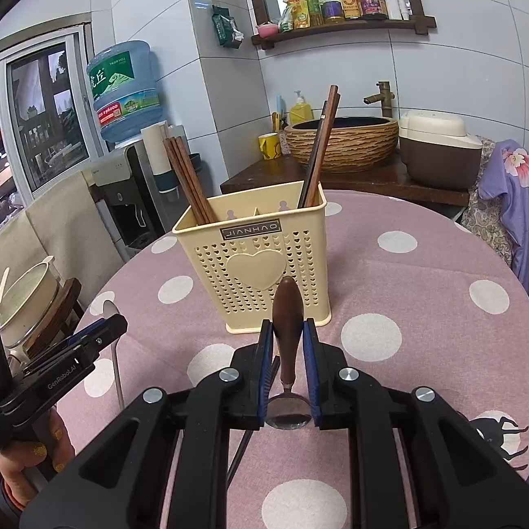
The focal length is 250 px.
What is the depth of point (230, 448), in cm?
18.7
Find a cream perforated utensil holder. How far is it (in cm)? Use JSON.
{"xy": [240, 256], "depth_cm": 22.9}
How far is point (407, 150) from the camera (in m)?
0.54
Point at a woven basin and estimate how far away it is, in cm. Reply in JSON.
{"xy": [360, 142], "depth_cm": 61.5}
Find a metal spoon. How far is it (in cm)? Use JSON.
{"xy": [287, 413], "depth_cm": 10.4}
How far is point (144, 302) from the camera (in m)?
0.38
